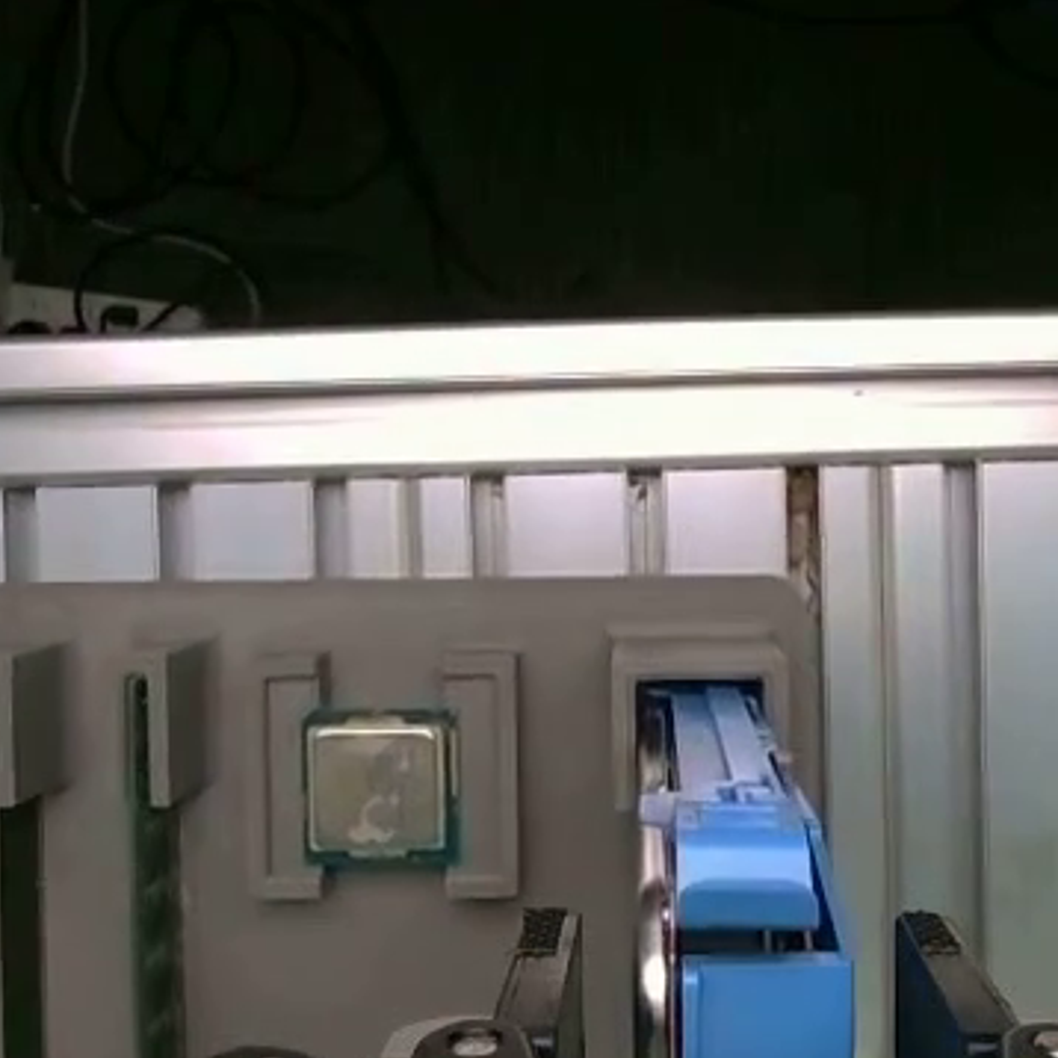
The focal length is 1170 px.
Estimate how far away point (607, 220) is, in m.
1.128
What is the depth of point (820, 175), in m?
1.128
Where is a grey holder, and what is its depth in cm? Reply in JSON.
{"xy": [577, 622], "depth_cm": 29.0}
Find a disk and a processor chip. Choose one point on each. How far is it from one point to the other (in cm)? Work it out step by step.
Disk: at (758, 1035), depth ≈ 13.8 cm
Processor chip: at (382, 793), depth ≈ 27.7 cm
Gap across the image ≈ 7.8 cm
Depth gap = 27.7 - 13.8 = 13.9 cm
Distance = sqrt(gap across the image^2 + depth gap^2) = sqrt(7.8^2 + 13.9^2) = 15.9 cm
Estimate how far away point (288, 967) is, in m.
0.290
